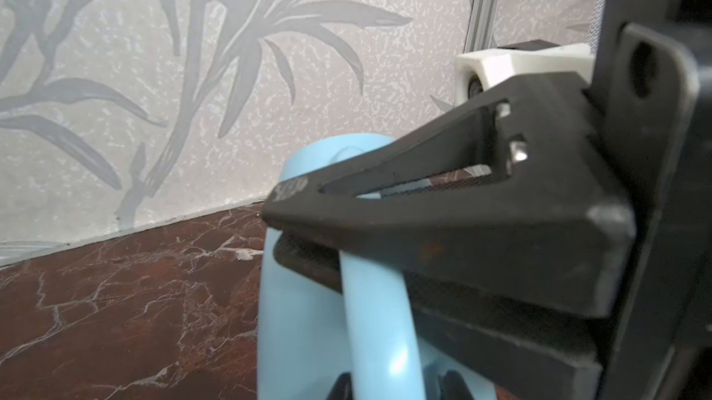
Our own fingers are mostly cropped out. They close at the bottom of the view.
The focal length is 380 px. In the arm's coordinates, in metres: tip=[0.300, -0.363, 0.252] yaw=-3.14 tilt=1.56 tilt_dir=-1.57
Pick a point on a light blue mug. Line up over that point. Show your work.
Light blue mug: pixel (396, 368)
Where the gripper would land: (397, 396)
Gap right in the picture: about -0.003 m
Gap up in the picture: about -0.012 m (measured parallel to the ground, though from here the point appears above the landing spot)
Picture right, in the arm's axes = (cos(yaw), sin(yaw)) = (cos(-3.14), sin(-3.14)) = (-1.000, -0.002)
Picture up, in the arm's axes = (-sin(yaw), cos(yaw)) = (0.002, -1.000)
Move = gap right * picture right + gap up * picture up = -0.003 * (-1.000, -0.002) + (-0.012) * (0.002, -1.000) = (0.003, 0.012) m
Goal = tip + move = (0.300, -0.363) + (0.003, 0.012) = (0.303, -0.351) m
Length of the move = sqrt(0.003^2 + 0.012^2) = 0.012 m
Lined up already (within 0.02 m)? 0.012 < 0.02, so yes
